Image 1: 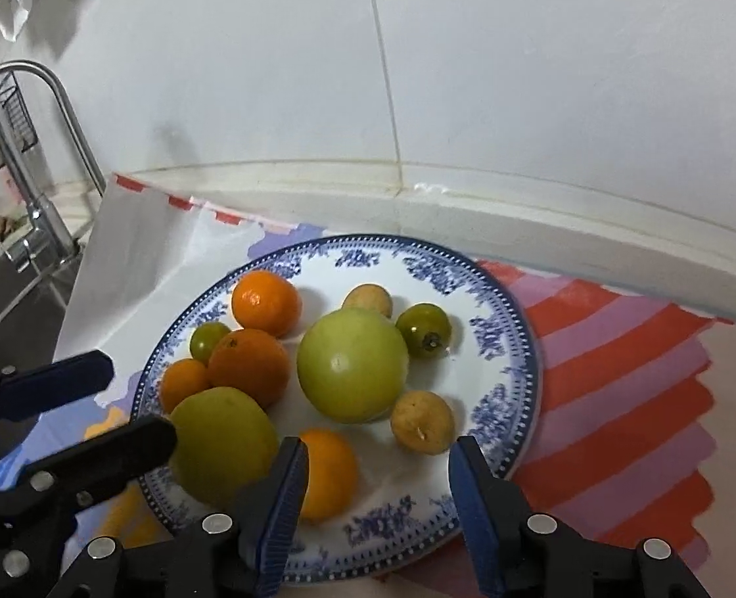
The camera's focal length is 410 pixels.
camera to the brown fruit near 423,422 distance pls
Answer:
about 0.151 m
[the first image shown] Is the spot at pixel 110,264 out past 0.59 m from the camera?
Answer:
no
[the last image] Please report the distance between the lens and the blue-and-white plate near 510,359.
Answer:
about 0.179 m
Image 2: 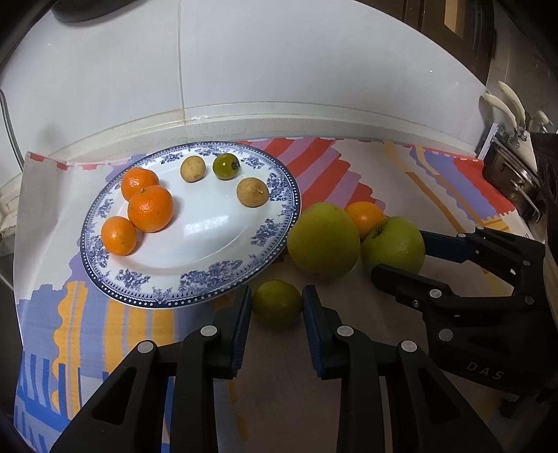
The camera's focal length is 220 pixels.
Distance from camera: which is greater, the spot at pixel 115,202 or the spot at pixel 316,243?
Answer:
the spot at pixel 115,202
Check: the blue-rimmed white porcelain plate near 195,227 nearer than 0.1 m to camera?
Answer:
no
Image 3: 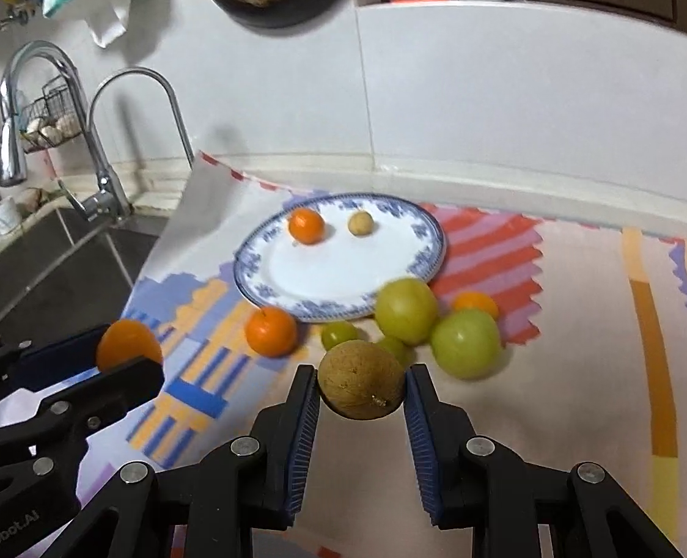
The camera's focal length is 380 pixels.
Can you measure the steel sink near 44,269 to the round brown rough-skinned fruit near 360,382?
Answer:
about 0.706 m
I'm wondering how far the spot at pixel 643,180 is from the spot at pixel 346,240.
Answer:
about 0.345 m
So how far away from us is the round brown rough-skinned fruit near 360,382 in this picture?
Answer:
about 0.107 m
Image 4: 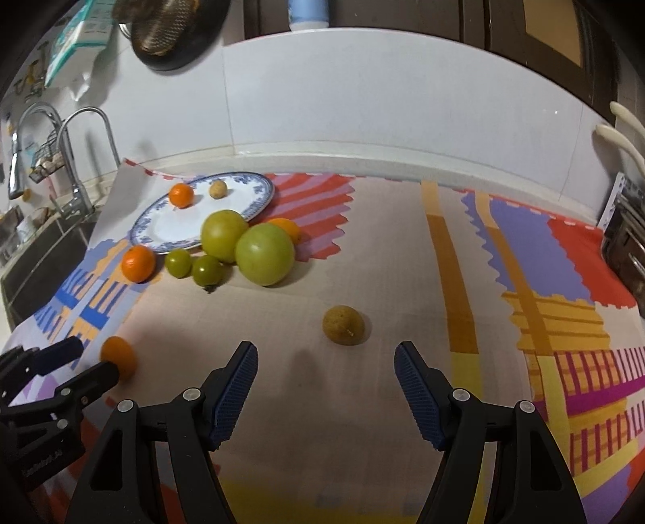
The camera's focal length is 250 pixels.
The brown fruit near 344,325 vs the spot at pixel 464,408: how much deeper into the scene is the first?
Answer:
about 0.088 m
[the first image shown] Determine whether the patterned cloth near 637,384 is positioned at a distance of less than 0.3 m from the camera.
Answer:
yes
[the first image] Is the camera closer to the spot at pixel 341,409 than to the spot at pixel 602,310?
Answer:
yes
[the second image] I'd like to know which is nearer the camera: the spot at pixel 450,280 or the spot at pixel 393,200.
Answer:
the spot at pixel 450,280
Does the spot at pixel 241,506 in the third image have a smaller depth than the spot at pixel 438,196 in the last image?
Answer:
yes
